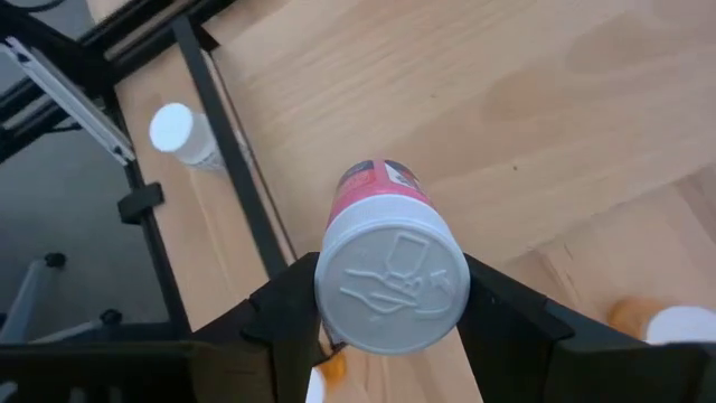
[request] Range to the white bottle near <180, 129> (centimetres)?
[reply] around 30.0 centimetres
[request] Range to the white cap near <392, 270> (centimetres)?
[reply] around 8.7 centimetres
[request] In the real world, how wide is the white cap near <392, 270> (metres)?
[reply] around 0.037 metres
